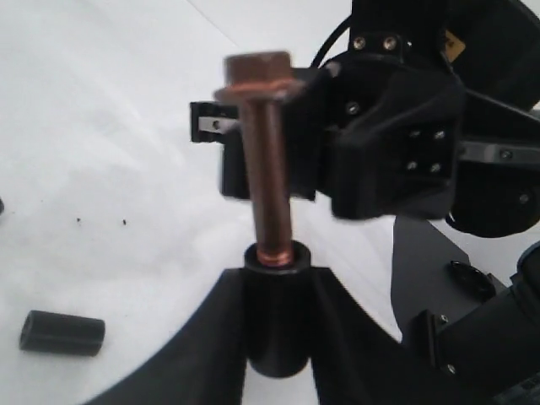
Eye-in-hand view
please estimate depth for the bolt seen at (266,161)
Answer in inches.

3.6 inches

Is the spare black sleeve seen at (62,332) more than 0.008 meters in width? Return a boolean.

true

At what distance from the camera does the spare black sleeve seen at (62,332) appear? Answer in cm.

19.0 centimeters

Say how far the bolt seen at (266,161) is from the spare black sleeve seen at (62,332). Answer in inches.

6.1 inches

